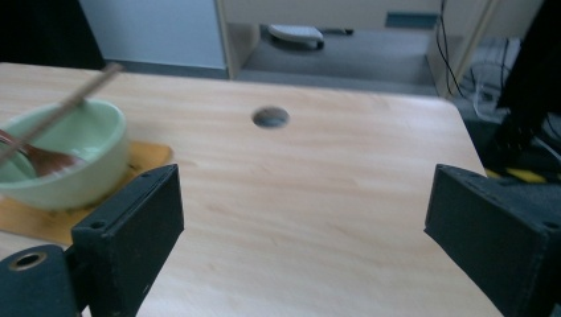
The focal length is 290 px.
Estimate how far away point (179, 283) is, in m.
0.23
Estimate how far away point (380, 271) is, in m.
0.23
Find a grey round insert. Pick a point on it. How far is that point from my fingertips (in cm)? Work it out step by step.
Where the fingertips would meet: at (302, 180), depth ≈ 11.2 cm
Grey round insert: at (271, 116), depth ≈ 39.2 cm
Forward = object depth - fingertip depth = 39.2 - 11.2 = 28.0 cm
Right of the fingertips ≈ -1.9 cm
Down from the fingertips ≈ -6.6 cm
Total distance = sqrt(forward^2 + right^2 + down^2) = sqrt(28.0^2 + (-1.9)^2 + (-6.6)^2) = 28.8 cm
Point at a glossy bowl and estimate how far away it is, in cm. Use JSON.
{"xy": [91, 175], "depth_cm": 24.4}
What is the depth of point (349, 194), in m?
0.29
